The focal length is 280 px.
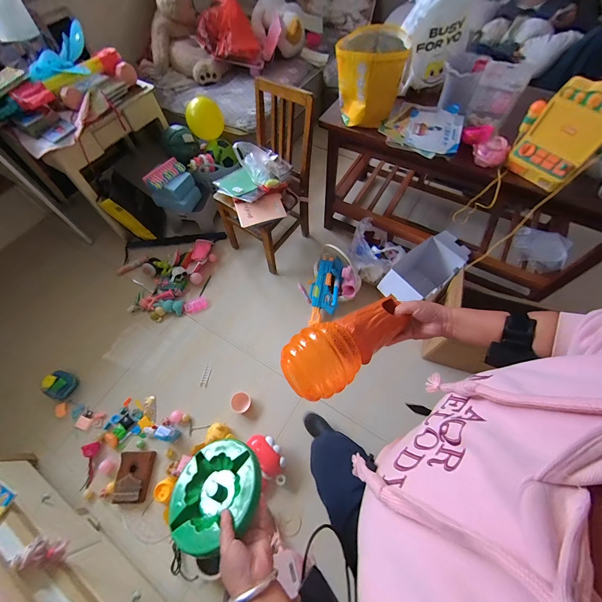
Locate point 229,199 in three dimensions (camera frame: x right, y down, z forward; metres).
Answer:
(-0.351, -0.496, 1.371)

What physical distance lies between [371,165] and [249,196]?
1210mm

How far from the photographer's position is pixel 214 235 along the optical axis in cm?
175.8

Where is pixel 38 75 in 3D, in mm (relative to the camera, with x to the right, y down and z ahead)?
(-1205, -1033, 1284)

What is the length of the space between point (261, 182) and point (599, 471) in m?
1.350

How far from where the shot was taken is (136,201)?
5.363 feet

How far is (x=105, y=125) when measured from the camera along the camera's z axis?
4.745ft

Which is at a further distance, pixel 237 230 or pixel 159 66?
pixel 159 66

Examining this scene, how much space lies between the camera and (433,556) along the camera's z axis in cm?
18.0

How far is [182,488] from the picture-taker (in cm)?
48.2

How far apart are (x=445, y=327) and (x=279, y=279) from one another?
1176 mm

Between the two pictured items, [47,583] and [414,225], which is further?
[414,225]

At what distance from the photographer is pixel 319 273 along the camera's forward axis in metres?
1.479

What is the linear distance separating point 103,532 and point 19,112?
1855mm

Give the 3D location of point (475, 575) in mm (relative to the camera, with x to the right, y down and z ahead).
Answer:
(99, 156, 158)

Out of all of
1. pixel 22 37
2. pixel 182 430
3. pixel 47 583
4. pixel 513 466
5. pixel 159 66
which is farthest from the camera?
pixel 159 66

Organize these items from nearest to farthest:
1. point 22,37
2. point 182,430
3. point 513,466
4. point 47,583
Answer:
point 513,466
point 47,583
point 182,430
point 22,37

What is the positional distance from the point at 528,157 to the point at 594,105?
21.4cm

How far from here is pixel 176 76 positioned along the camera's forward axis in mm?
1923

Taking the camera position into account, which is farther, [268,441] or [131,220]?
[131,220]

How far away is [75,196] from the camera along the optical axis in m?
2.010

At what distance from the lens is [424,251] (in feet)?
4.844

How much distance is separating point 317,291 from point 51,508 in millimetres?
1356
